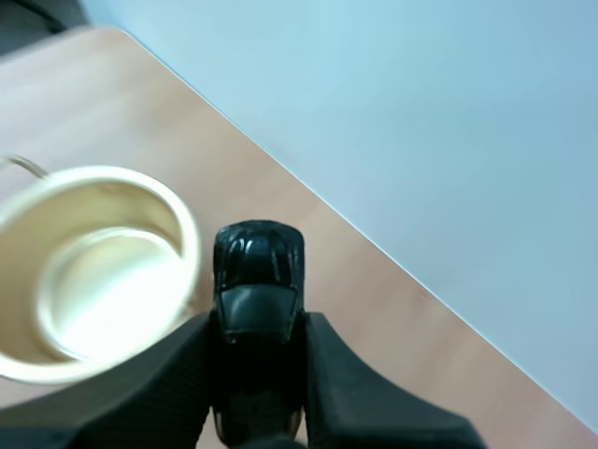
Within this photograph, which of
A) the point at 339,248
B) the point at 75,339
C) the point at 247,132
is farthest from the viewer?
the point at 247,132

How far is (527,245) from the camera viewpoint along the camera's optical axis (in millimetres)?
225

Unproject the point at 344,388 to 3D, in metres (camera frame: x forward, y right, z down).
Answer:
(0.067, 0.008, 0.030)

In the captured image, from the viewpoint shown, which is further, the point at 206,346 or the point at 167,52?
the point at 167,52

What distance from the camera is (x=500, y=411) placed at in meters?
0.297

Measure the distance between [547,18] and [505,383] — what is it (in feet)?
0.925

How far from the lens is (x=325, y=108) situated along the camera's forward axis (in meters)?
0.288

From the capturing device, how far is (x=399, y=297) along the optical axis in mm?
339

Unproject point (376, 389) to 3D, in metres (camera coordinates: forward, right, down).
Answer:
(0.067, 0.014, 0.030)

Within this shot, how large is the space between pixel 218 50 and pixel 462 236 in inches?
11.23

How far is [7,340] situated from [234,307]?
0.251 metres

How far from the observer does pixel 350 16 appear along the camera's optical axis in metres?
0.214

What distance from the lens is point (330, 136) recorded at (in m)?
0.308

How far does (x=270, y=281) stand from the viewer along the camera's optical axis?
0.105 meters

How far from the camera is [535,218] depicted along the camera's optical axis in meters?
0.208

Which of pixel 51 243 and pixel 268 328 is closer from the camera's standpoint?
pixel 268 328

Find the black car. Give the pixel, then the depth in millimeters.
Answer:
(257,280), 105 millimeters

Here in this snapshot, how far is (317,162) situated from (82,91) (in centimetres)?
31.6
